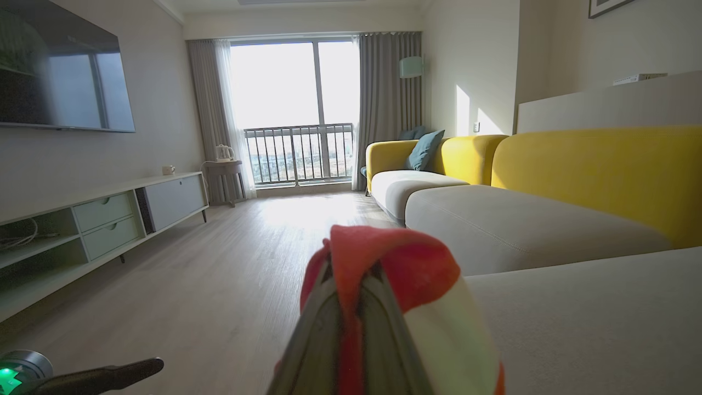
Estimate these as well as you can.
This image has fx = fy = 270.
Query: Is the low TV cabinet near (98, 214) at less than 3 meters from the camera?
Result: Yes.
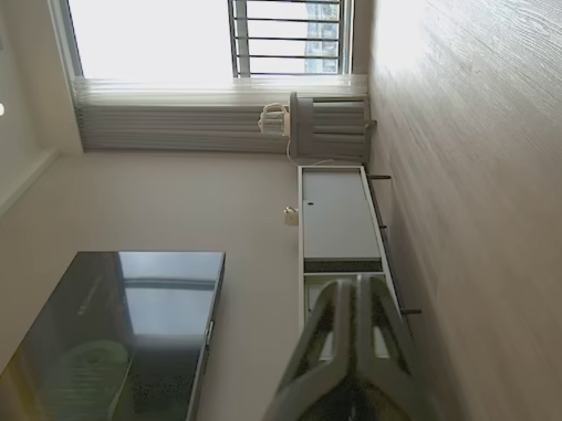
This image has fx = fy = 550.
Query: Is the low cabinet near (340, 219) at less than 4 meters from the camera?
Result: Yes.
